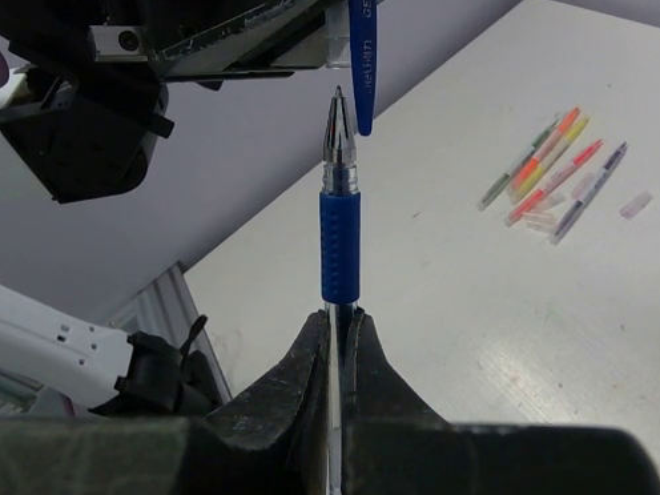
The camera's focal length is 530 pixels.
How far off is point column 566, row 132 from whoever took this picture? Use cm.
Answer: About 60.7 centimetres.
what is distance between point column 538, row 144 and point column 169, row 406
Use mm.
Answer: About 507 millimetres.
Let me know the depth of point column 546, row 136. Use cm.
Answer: About 62.0 centimetres.
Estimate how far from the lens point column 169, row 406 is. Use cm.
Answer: About 52.1 centimetres.
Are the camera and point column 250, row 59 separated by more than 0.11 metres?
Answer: Yep.
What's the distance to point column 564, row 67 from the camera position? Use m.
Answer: About 0.676 metres.
